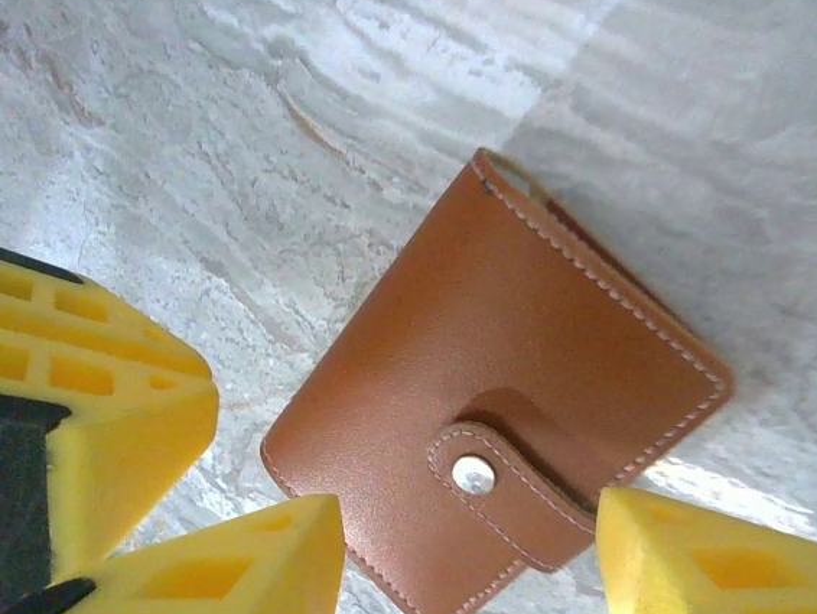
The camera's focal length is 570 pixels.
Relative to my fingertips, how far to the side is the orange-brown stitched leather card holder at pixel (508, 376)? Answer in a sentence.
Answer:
With respect to the gripper tips, the lateral displacement of the orange-brown stitched leather card holder at pixel (508, 376) is 0.3 inches to the right.
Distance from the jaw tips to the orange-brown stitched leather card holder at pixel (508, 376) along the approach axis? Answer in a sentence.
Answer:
For the fingertips to be even with the orange-brown stitched leather card holder at pixel (508, 376), the arm must advance 1.3 inches.
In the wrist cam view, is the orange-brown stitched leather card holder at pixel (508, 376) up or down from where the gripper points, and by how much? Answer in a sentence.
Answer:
To line the gripper up with the orange-brown stitched leather card holder at pixel (508, 376) in its own frame, it must move 0.3 inches up.
